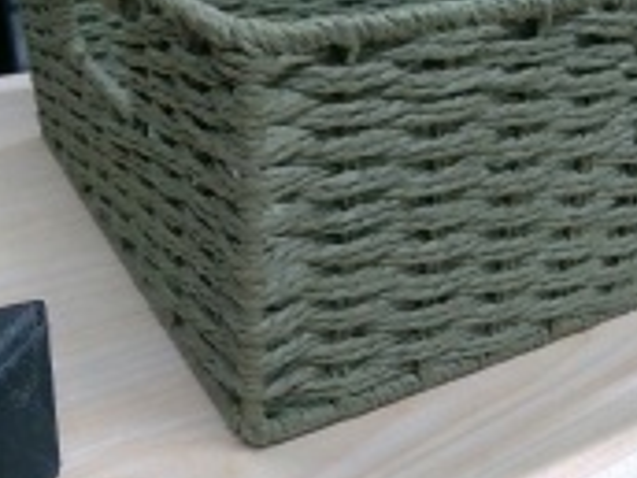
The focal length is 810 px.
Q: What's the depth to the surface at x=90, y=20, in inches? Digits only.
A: 15.7
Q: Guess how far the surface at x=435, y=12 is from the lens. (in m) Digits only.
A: 0.201
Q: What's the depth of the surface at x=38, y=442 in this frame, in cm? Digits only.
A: 9.6
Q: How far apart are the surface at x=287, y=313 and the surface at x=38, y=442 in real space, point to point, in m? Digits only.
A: 0.125
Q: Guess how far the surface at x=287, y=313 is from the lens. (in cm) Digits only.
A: 21.8
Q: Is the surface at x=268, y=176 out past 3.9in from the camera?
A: Yes.
